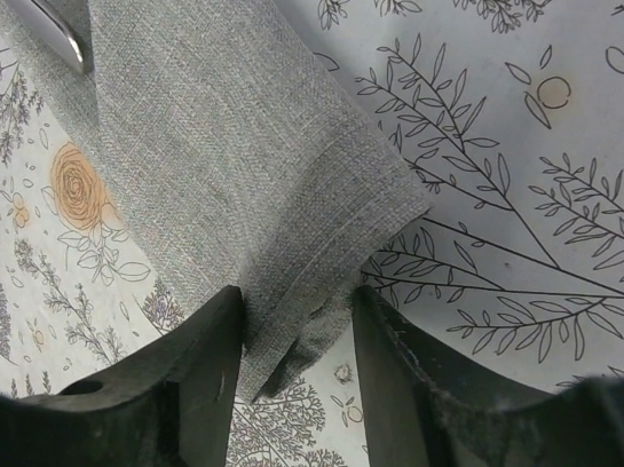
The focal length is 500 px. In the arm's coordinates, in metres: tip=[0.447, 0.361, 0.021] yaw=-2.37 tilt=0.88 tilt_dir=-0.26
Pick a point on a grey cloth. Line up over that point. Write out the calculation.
Grey cloth: pixel (263, 187)
Spot straight below the gripper: (297, 296)
Offset right in the image ≈ -0.005 m
Offset up in the image ≈ 0.033 m
Image right, in the arm's axes = (cos(yaw), sin(yaw)) = (cos(-2.37), sin(-2.37)) = (-0.717, -0.697)
Image up, in the arm's axes = (-sin(yaw), cos(yaw)) = (0.697, -0.717)
Move = offset right * image right + offset up * image up = -0.005 * (-0.717, -0.697) + 0.033 * (0.697, -0.717) = (0.027, -0.020) m
New position = tip + move = (0.447, 0.361) + (0.027, -0.020) = (0.474, 0.341) m
Distance to move = sqrt(0.027^2 + (-0.020)^2) = 0.034 m
Lined up before moving (within 0.02 m)? 0.034 >= 0.02, so no
